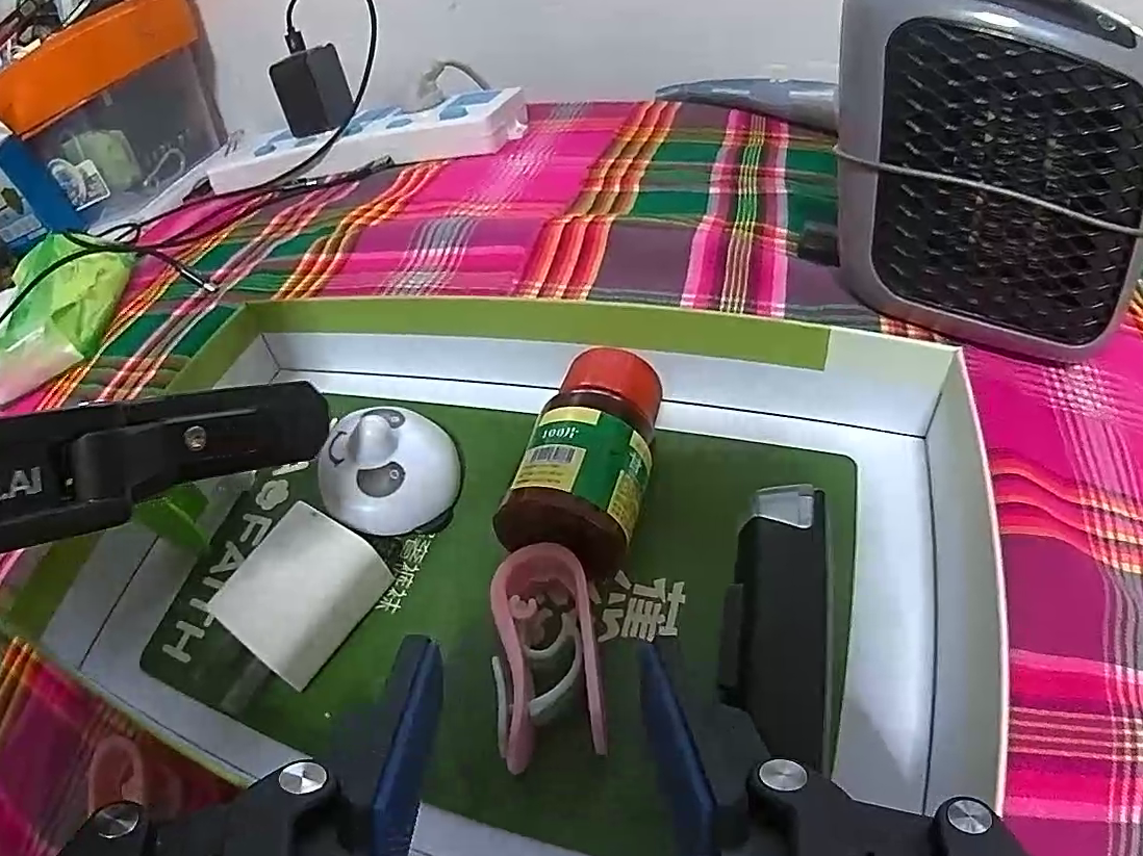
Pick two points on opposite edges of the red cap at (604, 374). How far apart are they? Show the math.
True size ≈ 2.4 cm
Edges: (573, 362), (661, 396)
Size in the image = sqrt((661 - 573)^2 + (396 - 362)^2) = 94 px
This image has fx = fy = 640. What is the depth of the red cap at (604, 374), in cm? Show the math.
Distance = focal length * true size / size in the image = 640 * 2.4 / 94 = 16.3 cm
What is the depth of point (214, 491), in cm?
18.5
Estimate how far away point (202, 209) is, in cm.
42.5
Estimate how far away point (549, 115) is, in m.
0.397
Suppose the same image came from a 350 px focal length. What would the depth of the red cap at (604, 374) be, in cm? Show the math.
Distance = focal length * true size / size in the image = 350 * 2.4 / 94 = 8.9 cm
